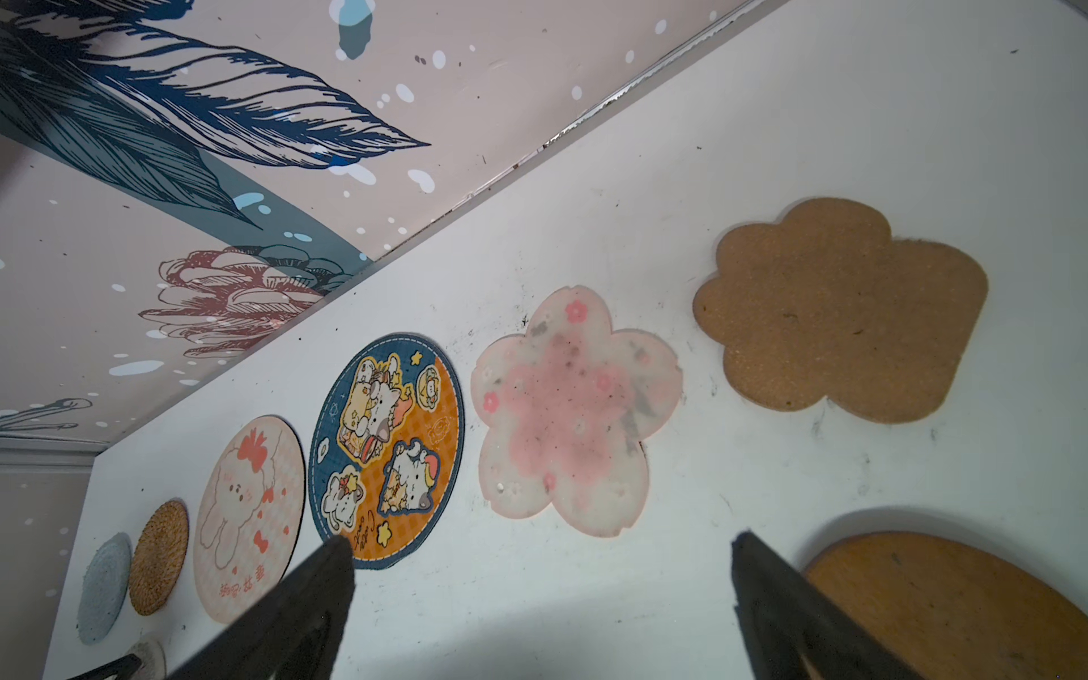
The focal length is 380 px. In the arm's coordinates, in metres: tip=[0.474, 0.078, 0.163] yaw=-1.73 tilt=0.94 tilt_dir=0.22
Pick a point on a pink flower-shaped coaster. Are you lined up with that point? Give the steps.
Pink flower-shaped coaster: at (576, 388)
Spot straight below the gripper: (657, 526)
Offset right in the picture: about -0.046 m
Offset up in the picture: about 0.079 m
Picture right, in the arm's axes = (cos(yaw), sin(yaw)) = (cos(-1.73), sin(-1.73)) = (-0.159, -0.987)
Picture up, in the arm's axes = (-sin(yaw), cos(yaw)) = (0.987, -0.159)
Move = offset right * picture right + offset up * picture up = -0.046 * (-0.159, -0.987) + 0.079 * (0.987, -0.159) = (0.085, 0.033) m
New position = tip + move = (0.474, 0.078) + (0.085, 0.033) = (0.559, 0.111) m
Distance to move = sqrt(0.085^2 + 0.033^2) = 0.091 m
Lined up (within 0.02 m)? 0.091 >= 0.02, so no
